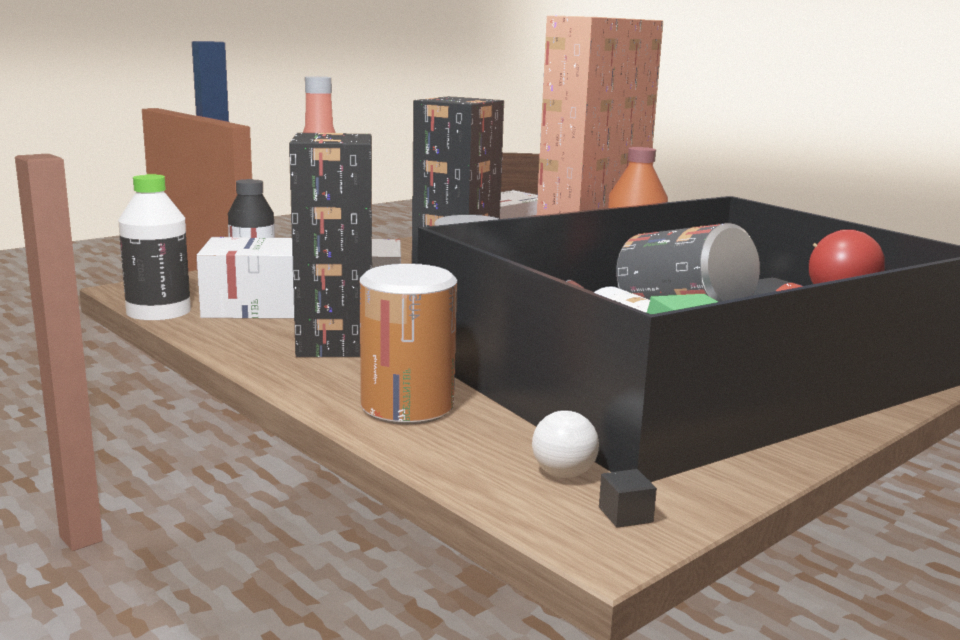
The distance between the camera and the box near (329, 239) comes out to 82.0 centimetres.
Of the ball near (565, 444) and the point at (532, 249), the more distant from the viewpoint is the point at (532, 249).
Comparing the can near (407, 343) and the point at (458, 129), the more distant object is the point at (458, 129).
The estimated depth of the point at (167, 181) from the camera is 389.0 centimetres.
The can near (407, 343) and the ball near (565, 444) sit about 14.9 centimetres from each other.
Subtracting the depth of the point at (648, 223) from that of the point at (132, 371) gives 223.7 centimetres.
The point at (417, 177) sits 99.6 centimetres from the camera.
Seen from the camera, the point at (278, 300) lies at a depth of 95.4 centimetres.
